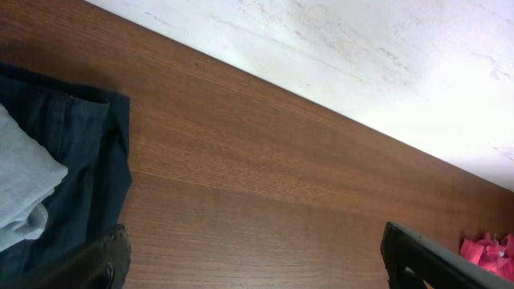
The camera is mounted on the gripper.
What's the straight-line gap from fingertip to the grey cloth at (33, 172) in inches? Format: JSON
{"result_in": 6.0}
